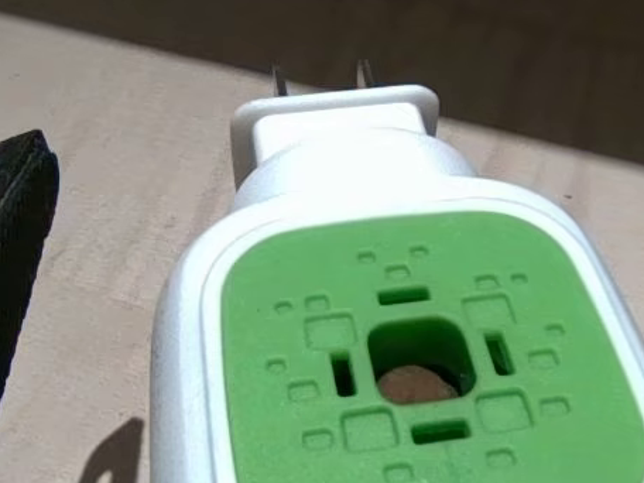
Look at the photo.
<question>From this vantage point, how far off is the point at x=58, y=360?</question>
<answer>Somewhere near 0.190 m.</answer>
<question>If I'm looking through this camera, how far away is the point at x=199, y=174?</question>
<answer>Close to 0.222 m.</answer>
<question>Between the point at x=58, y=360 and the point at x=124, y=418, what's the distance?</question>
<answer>About 0.021 m.</answer>
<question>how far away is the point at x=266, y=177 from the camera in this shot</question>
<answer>It's 0.110 m away.</answer>
